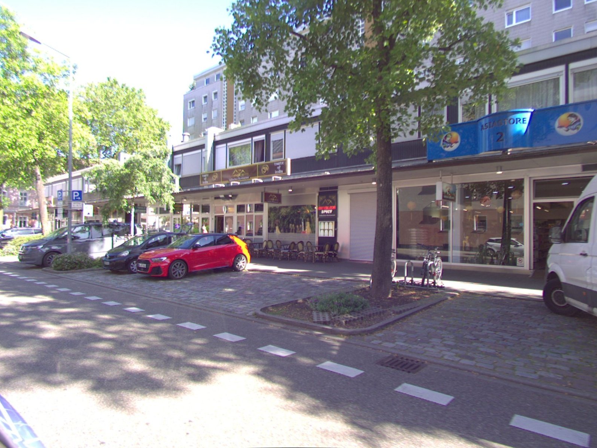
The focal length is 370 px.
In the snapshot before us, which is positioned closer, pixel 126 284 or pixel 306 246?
pixel 126 284

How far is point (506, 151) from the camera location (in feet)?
35.0

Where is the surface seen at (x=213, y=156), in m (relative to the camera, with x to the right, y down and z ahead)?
(-5.22, -4.04, 22.91)

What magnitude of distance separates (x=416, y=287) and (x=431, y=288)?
1.19ft

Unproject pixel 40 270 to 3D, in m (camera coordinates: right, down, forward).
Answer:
(-10.74, 1.88, 15.42)

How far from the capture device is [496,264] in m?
12.8

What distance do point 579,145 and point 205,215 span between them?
62.8ft

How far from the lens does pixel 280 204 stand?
1863 centimetres

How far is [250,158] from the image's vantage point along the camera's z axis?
2092 cm

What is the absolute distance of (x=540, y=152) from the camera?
1007cm

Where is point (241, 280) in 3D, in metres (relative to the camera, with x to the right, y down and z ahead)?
(-1.78, 1.69, 11.53)

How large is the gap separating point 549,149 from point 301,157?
10275mm

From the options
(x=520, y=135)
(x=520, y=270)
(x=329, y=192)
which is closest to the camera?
(x=520, y=135)

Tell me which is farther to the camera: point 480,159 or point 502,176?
point 502,176

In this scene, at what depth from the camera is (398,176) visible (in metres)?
14.1

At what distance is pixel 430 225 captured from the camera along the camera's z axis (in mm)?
19321

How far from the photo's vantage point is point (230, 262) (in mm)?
13359

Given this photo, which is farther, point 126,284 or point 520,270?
point 520,270

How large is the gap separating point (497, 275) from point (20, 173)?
27.8 meters

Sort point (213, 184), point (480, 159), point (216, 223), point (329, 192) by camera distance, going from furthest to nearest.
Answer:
point (216, 223), point (213, 184), point (329, 192), point (480, 159)

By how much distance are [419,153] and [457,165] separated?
9.40ft

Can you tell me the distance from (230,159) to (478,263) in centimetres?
1485

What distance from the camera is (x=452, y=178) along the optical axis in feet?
44.9
